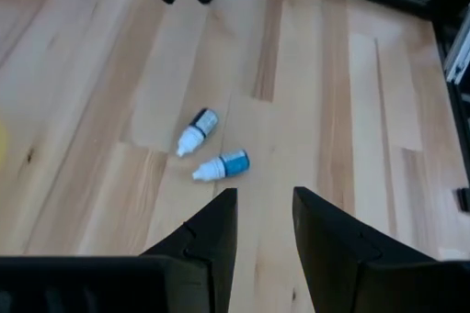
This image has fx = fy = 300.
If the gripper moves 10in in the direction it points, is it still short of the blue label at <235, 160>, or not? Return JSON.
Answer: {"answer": false}
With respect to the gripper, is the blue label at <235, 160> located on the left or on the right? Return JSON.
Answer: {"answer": "left"}
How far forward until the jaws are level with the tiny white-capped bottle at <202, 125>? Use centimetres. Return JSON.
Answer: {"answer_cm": 15.1}
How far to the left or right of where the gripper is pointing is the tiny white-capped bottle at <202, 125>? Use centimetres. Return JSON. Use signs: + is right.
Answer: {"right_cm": -4.3}
